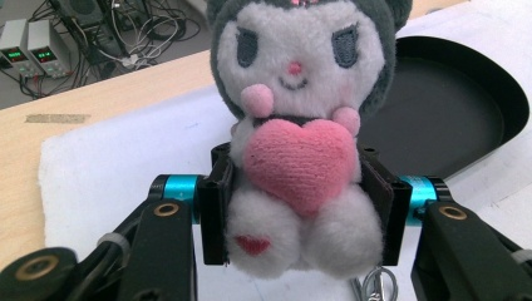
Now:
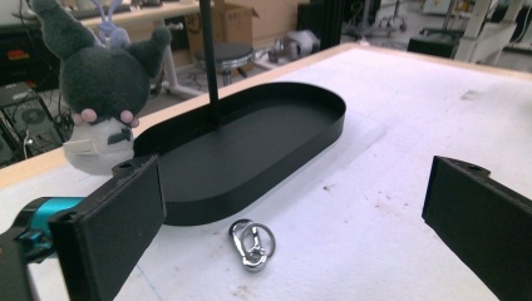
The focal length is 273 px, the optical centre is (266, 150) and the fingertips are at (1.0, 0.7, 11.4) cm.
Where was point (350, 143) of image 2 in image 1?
[511, 165]
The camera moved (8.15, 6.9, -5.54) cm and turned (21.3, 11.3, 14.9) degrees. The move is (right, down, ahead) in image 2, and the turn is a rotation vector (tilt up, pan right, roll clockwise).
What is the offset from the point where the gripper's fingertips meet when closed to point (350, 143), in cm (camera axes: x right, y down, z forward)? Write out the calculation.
Same point in image 1: (511, 165)
Lens distortion: small
Without the rotation = (511, 165) rotated by (-21.3, -11.3, -14.9) degrees = (445, 209)
Disparity in x = 445 − 350 = 95 px
Pixels from centre = 445 − 266 = 179 px
Depth = (focal length × move right − pixels from centre × move ahead) ÷ disparity = (273 × 8.15 − 179 × (-5.54)) ÷ 95 = (2224.95 − (-991.66)) ÷ 95 = 3216.61 ÷ 95 = 33.9 cm
Right of the camera = (x − centre x) × depth ÷ focal length = (350 − 266) × 33.9 ÷ 273 = 10.4 cm
Down from the camera = (y − centre y) × depth ÷ focal length = (143 − 150) × 33.9 ÷ 273 = -0.9 cm
From the fingertips = (right, down, depth) − fingertips = (10.4, -0.9, 33.9) − (1.0, 0.7, 11.4) = (9.4, -1.6, 22.5) cm
Would closing now pinch that exact spot? no
